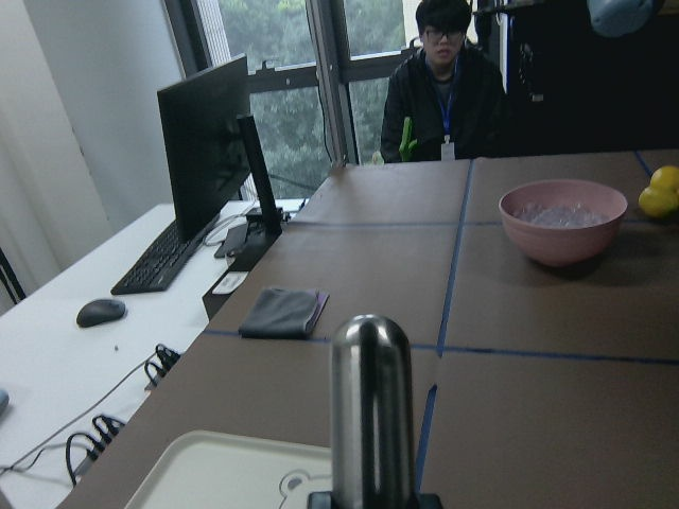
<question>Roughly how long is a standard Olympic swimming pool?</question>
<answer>50 metres</answer>
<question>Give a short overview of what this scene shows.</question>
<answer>A brown table marked with blue lines stands beside a white desk with computer equipment, in a room with large windows. Several items are spread over the table, and a rounded metal cylinder rises in the foreground. A person wearing glasses and a lanyard is at the far end.</answer>
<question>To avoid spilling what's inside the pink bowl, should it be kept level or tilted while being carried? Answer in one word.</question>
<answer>Level</answer>
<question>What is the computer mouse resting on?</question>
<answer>The white desk</answer>
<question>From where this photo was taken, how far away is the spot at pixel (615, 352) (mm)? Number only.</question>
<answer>612</answer>
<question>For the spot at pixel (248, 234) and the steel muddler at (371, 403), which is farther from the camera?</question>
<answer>spot at pixel (248, 234)</answer>
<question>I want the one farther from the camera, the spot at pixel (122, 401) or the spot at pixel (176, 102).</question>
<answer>spot at pixel (176, 102)</answer>
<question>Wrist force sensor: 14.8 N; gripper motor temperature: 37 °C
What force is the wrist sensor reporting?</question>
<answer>The wrist sensor is reporting a force of 14.8 N.</answer>
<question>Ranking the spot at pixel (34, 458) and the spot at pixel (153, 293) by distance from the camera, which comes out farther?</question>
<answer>spot at pixel (153, 293)</answer>
